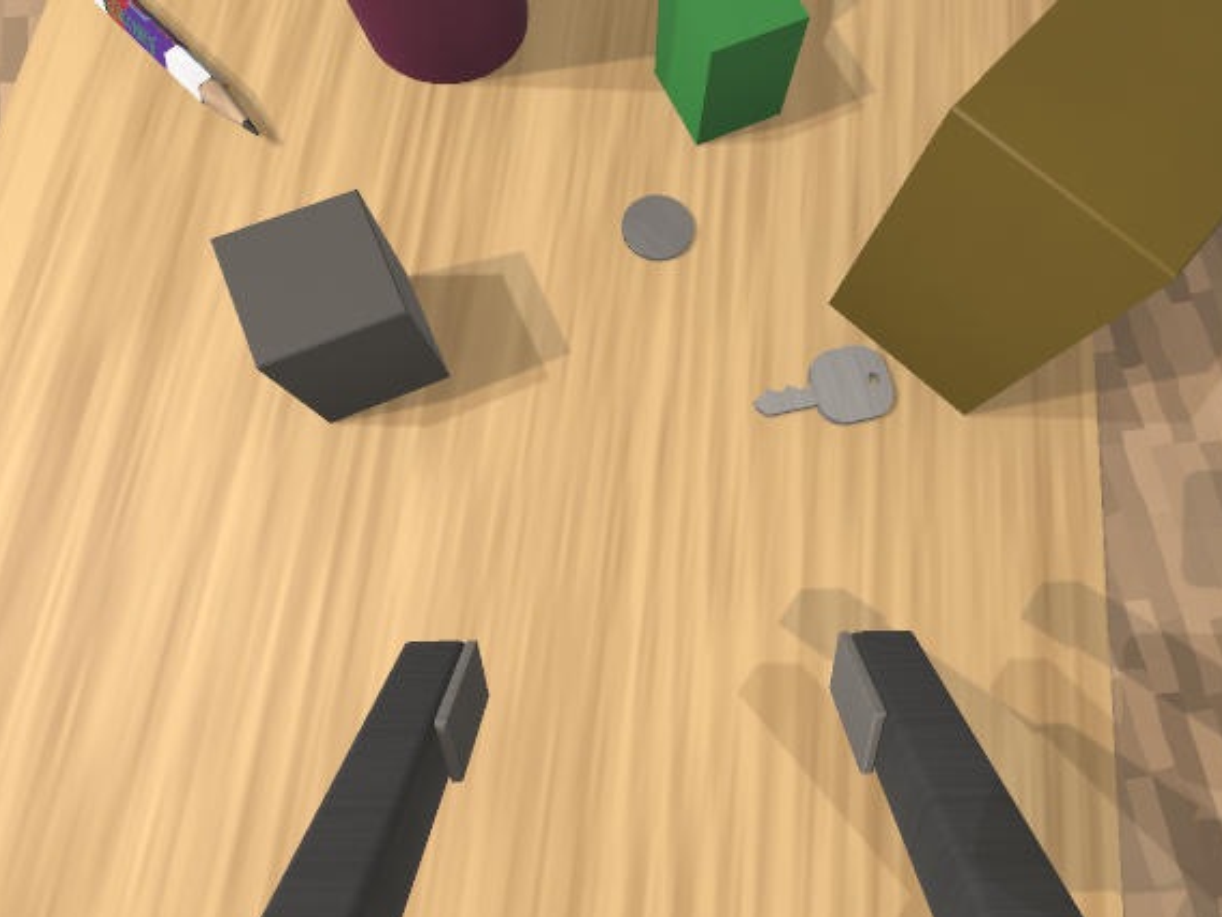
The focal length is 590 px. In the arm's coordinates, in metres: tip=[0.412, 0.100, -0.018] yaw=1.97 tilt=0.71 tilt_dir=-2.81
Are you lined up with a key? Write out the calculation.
Key: pixel (837, 388)
Where the gripper would land if lowered vertically: (639, 651)
Error right in the image ≈ 0.063 m
Error up in the image ≈ 0.079 m
Image right, in the arm's axes = (cos(yaw), sin(yaw)) = (cos(1.97), sin(1.97)) = (-0.389, 0.921)
Image up, in the arm's axes = (-sin(yaw), cos(yaw)) = (-0.921, -0.389)
Move = error right · image right + error up · image up = 0.063 · (-0.389, 0.921) + 0.079 · (-0.921, -0.389) = (-0.097, 0.027) m
Target = tip + move = (0.412, 0.100) + (-0.097, 0.027) = (0.315, 0.127) m
Distance to move = √((-0.097)² + 0.027²) = 0.101 m
Lined up (within 0.02 m)? 0.101 ≥ 0.02, so no
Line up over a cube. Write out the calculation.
Cube: pixel (330, 308)
Where the gripper would land if lowered vertically: (639, 651)
Error right in the image ≈ -0.075 m
Error up in the image ≈ 0.084 m
Image right, in the arm's axes = (cos(yaw), sin(yaw)) = (cos(1.97), sin(1.97)) = (-0.389, 0.921)
Image up, in the arm's axes = (-sin(yaw), cos(yaw)) = (-0.921, -0.389)
Move = error right · image right + error up · image up = -0.075 · (-0.389, 0.921) + 0.084 · (-0.921, -0.389) = (-0.048, -0.102) m
Target = tip + move = (0.412, 0.100) + (-0.048, -0.102) = (0.364, -0.002) m
Distance to move = √((-0.048)² + (-0.102)²) = 0.113 m
Lined up before moving (within 0.02 m)? 0.113 ≥ 0.02, so no
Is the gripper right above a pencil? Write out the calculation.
Pencil: pixel (177, 59)
Where the gripper would land if lowered vertically: (639, 651)
Error right in the image ≈ -0.146 m
Error up in the image ≈ 0.189 m
Image right, in the arm's axes = (cos(yaw), sin(yaw)) = (cos(1.97), sin(1.97)) = (-0.389, 0.921)
Image up, in the arm's axes = (-sin(yaw), cos(yaw)) = (-0.921, -0.389)
Move = error right · image right + error up · image up = -0.146 · (-0.389, 0.921) + 0.189 · (-0.921, -0.389) = (-0.117, -0.208) m
Target = tip + move = (0.412, 0.100) + (-0.117, -0.208) = (0.295, -0.108) m
Distance to move = √((-0.117)² + (-0.208)²) = 0.239 m
Lined up (within 0.02 m)? 0.239 ≥ 0.02, so no
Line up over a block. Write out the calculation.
Block: pixel (1081, 179)
Where the gripper would land if lowered vertically: (639, 651)
Error right in the image ≈ 0.088 m
Error up in the image ≈ 0.093 m
Image right, in the arm's axes = (cos(yaw), sin(yaw)) = (cos(1.97), sin(1.97)) = (-0.389, 0.921)
Image up, in the arm's axes = (-sin(yaw), cos(yaw)) = (-0.921, -0.389)
Move = error right · image right + error up · image up = 0.088 · (-0.389, 0.921) + 0.093 · (-0.921, -0.389) = (-0.120, 0.045) m
Target = tip + move = (0.412, 0.100) + (-0.120, 0.045) = (0.292, 0.145) m
Distance to move = √((-0.120)² + 0.045²) = 0.128 m
Lined up before moving (within 0.02 m)? 0.128 ≥ 0.02, so no
